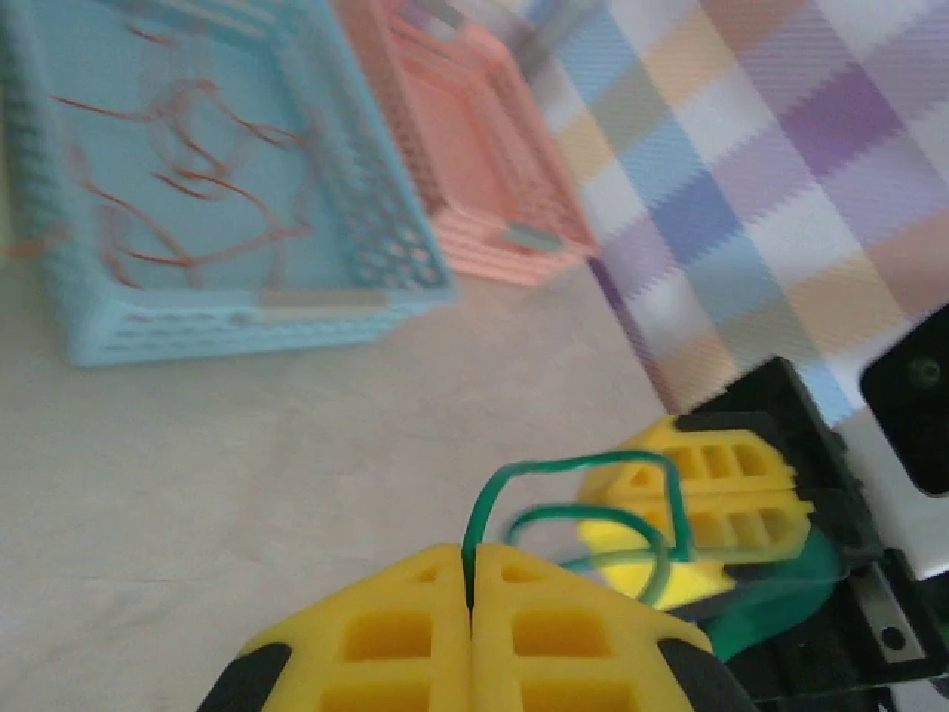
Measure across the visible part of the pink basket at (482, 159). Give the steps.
True span ≈ 29.2 cm
Edges: (425, 32), (538, 283)
Span in pixels = √((538 - 425)² + (283 - 32)²) = 275 px
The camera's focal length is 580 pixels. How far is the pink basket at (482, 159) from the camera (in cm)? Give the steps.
Distance from the camera = focal length · true span / span in pixels = 580 · 29.2 / 275 = 61.6 cm
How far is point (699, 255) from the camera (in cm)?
72.4
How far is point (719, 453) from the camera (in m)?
0.170
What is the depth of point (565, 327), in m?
0.624
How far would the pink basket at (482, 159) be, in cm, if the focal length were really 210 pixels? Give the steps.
Distance from the camera = focal length · true span / span in pixels = 210 · 29.2 / 275 = 22.3 cm
